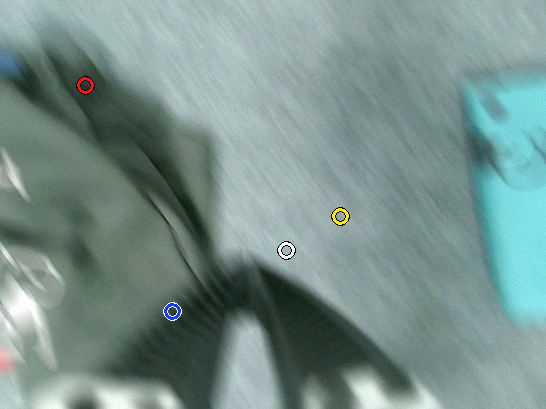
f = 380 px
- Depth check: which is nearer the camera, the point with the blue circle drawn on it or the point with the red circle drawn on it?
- The point with the blue circle drawn on it is closest.
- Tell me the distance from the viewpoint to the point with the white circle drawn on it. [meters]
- The camera is 0.267 metres from the point with the white circle drawn on it.
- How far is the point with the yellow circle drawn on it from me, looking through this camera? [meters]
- It's about 0.264 metres away.
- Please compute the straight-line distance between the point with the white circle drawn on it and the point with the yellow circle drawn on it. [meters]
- About 0.044 metres.
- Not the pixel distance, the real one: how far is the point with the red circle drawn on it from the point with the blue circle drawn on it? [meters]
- About 0.193 metres apart.
